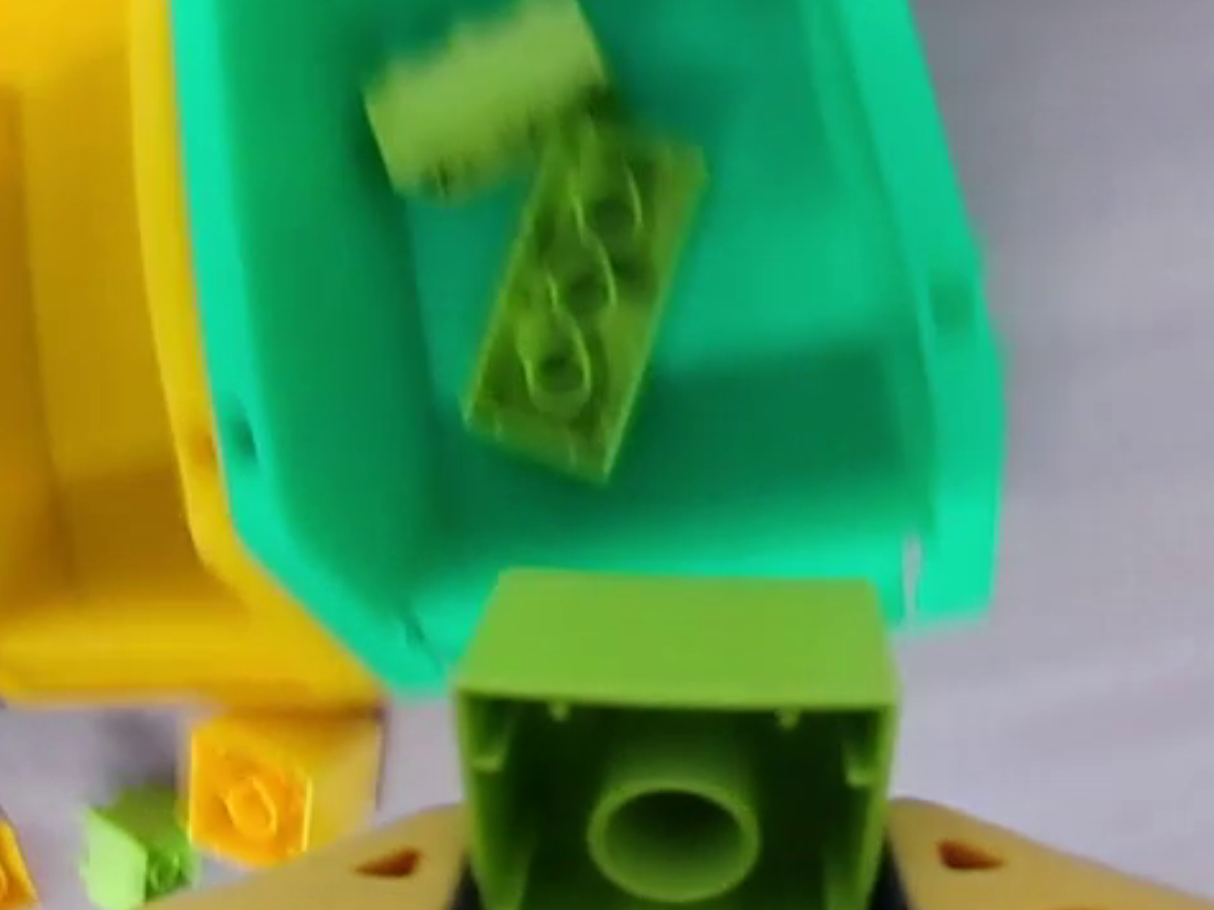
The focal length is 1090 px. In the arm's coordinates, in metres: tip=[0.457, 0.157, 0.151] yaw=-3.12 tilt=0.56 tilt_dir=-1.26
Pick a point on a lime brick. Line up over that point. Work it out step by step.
Lime brick: at (673, 755)
Where the gripper would land: (722, 852)
Offset right in the picture ~ 0.000 m
Offset up in the picture ~ 0.017 m
Picture right, in the arm's axes = (cos(yaw), sin(yaw)) = (cos(-3.12), sin(-3.12)) = (-1.000, -0.022)
Picture up, in the arm's axes = (-sin(yaw), cos(yaw)) = (0.022, -1.000)
Move = offset right * picture right + offset up * picture up = 0.000 * (-1.000, -0.022) + 0.017 * (0.022, -1.000) = (0.000, -0.017) m
Target = tip + move = (0.457, 0.157) + (0.000, -0.017) = (0.457, 0.140) m
Length of the move = sqrt(0.000**2 + (-0.017)**2) = 0.017 m
Lined up before moving (within 0.02 m)? 0.017 < 0.02, so yes
